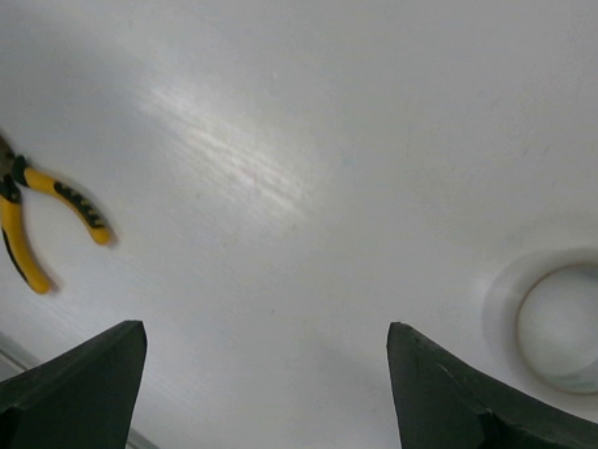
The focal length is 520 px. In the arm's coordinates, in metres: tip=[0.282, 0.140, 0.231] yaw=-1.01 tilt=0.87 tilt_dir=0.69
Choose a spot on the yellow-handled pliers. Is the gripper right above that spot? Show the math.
Yellow-handled pliers: at (8, 168)
Going straight down, the gripper lands at: (323, 291)
Error right in the picture ~ -0.241 m
Error up in the picture ~ 0.092 m
Picture right, in the arm's axes = (cos(yaw), sin(yaw)) = (cos(-1.01), sin(-1.01)) = (0.532, -0.847)
Picture up, in the arm's axes = (-sin(yaw), cos(yaw)) = (0.847, 0.532)
Move = error right * picture right + error up * picture up = -0.241 * (0.532, -0.847) + 0.092 * (0.847, 0.532) = (-0.050, 0.253) m
Goal = tip + move = (0.282, 0.140) + (-0.050, 0.253) = (0.232, 0.393) m
Length of the move = sqrt((-0.050)**2 + 0.253**2) = 0.258 m
Lined up (within 0.02 m)? 0.258 >= 0.02, so no
